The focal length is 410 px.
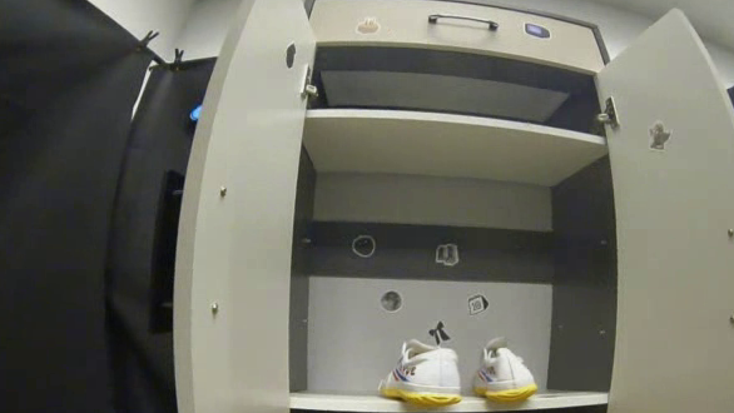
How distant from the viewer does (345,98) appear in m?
0.777

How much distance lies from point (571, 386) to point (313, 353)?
1.629 feet

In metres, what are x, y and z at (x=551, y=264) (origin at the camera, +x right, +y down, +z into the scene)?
(0.375, 0.121, 0.745)

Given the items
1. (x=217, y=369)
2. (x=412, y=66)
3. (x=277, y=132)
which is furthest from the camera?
(x=412, y=66)

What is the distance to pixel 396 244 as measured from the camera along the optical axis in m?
0.773

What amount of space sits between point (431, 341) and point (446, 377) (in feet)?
1.037

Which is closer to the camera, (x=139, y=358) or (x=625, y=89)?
(x=625, y=89)

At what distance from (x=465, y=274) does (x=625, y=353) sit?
363 mm

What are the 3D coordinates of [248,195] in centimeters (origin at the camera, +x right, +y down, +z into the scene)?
(-10.7, -1.5, 35.4)

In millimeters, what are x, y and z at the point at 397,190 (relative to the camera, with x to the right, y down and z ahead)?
(60, -37, 804)

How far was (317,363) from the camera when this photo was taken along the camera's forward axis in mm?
711

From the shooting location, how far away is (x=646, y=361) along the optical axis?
1.270ft

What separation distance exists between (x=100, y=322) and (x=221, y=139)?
795mm

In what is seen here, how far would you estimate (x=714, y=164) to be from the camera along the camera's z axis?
0.311 meters

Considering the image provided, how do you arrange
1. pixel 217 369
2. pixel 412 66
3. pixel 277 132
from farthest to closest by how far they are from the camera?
pixel 412 66, pixel 277 132, pixel 217 369

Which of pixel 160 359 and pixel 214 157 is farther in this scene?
pixel 160 359

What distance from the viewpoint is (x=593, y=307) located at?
559 mm

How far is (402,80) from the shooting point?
70.2 centimetres

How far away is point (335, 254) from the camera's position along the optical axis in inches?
30.39

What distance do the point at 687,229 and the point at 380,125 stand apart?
44.8 centimetres

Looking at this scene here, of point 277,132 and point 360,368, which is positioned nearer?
point 277,132

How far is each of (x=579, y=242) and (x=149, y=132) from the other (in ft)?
3.444

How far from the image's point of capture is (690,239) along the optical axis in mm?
346
